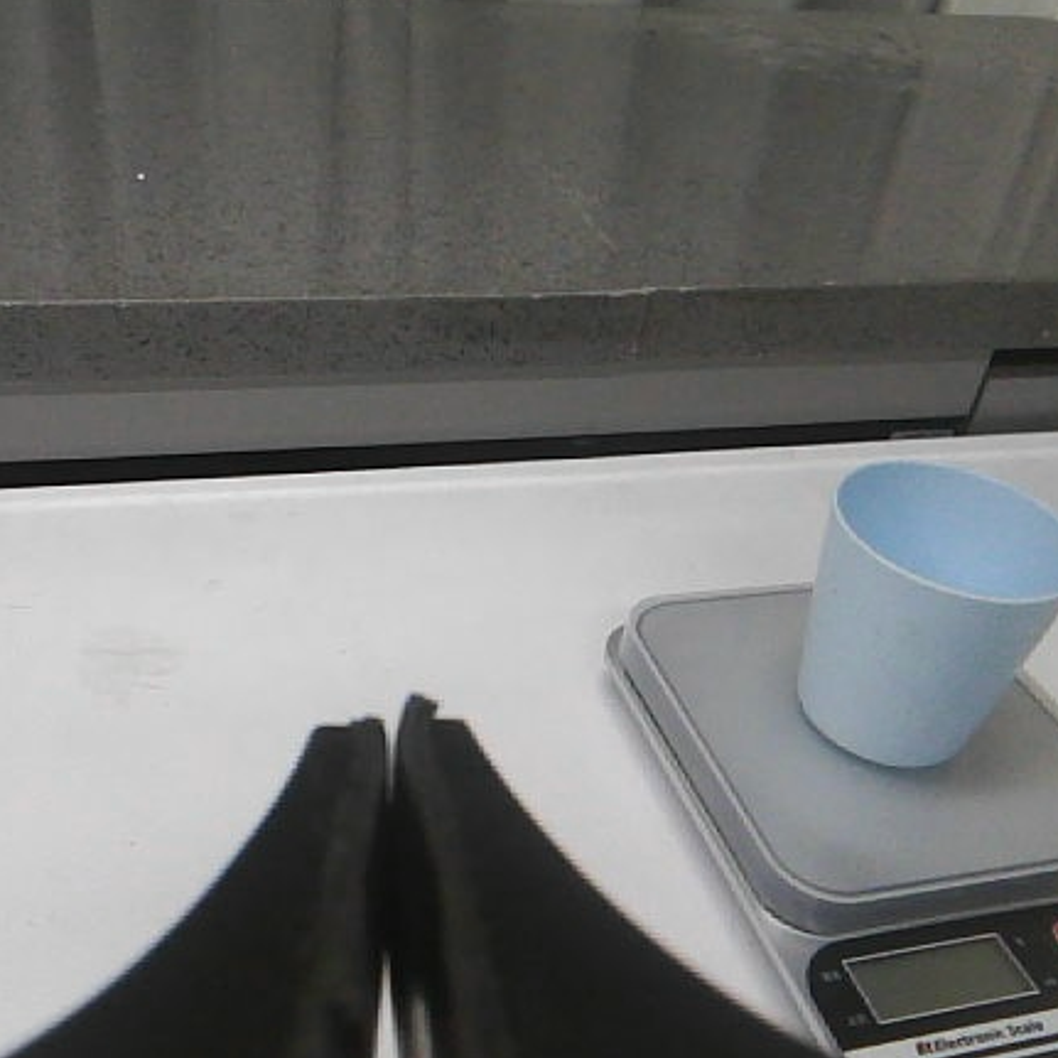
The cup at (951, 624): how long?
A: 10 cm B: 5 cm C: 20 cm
A: 10 cm

